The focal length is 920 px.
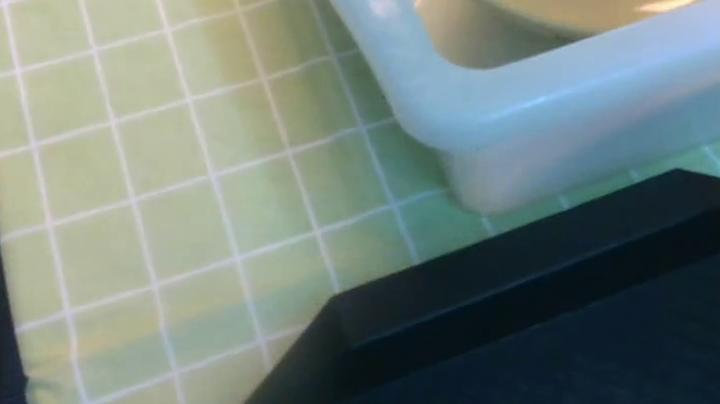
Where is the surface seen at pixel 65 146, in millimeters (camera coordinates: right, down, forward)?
(-147, -28, 483)

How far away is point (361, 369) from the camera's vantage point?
0.397 meters

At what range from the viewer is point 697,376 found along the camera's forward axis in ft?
1.288

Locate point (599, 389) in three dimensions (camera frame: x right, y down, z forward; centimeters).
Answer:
(10.5, 8.3, 39.5)

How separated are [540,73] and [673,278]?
6.46 inches

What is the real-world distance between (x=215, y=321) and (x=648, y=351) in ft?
0.646

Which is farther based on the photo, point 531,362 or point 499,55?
point 499,55

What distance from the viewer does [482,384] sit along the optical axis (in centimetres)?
40.2

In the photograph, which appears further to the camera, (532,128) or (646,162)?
(646,162)

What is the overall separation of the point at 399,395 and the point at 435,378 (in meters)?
0.017

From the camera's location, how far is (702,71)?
0.999 feet

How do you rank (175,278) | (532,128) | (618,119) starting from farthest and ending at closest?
(175,278)
(618,119)
(532,128)

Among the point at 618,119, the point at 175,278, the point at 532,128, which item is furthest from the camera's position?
the point at 175,278

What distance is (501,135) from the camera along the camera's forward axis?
300 millimetres

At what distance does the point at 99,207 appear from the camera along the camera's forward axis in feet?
1.527

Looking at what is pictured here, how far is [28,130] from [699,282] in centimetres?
34.1

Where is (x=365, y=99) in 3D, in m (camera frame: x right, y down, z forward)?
(0.003, -0.053, 0.478)

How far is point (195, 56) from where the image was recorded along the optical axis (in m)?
0.501

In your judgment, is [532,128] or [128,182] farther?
[128,182]

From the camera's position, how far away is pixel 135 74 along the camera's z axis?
1.641ft

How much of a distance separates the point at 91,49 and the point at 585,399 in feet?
1.033

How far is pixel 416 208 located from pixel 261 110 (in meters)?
0.099

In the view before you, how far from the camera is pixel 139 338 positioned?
431 mm
